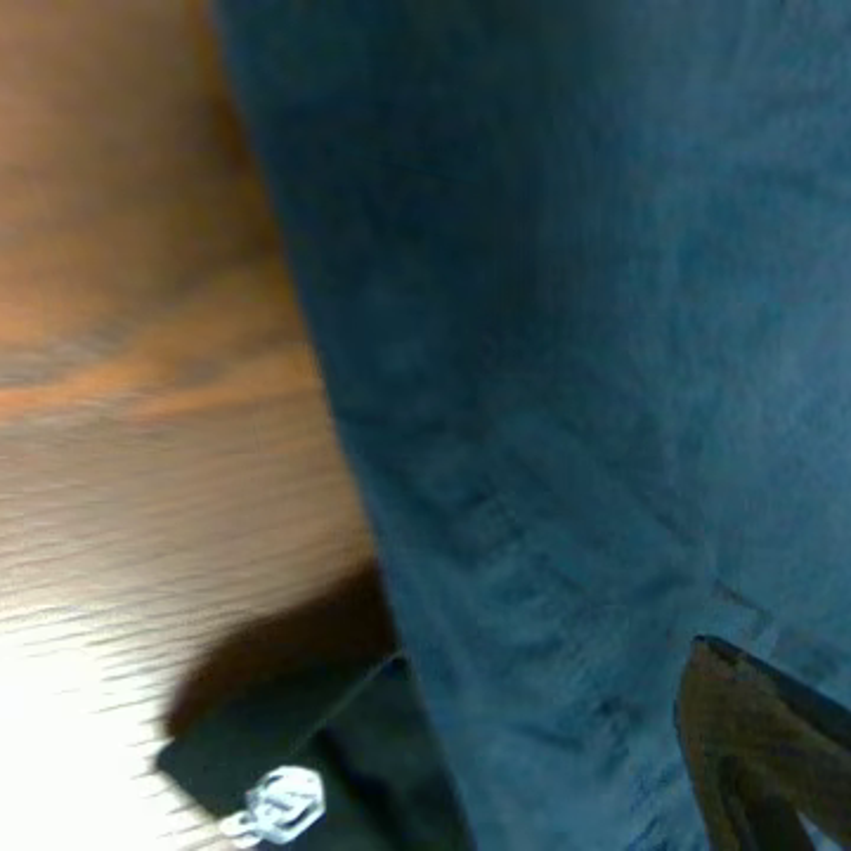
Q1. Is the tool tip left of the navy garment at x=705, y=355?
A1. Yes

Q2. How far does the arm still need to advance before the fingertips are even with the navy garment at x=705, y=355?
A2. Roughly 11.2 cm

